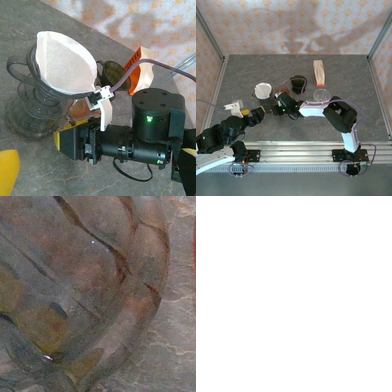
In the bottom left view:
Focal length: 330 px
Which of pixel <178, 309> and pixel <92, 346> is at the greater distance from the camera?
Pixel <178, 309>.
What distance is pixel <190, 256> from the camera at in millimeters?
125 mm.
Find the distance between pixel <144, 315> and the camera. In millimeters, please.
109 mm.
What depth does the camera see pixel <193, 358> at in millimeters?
114 mm.
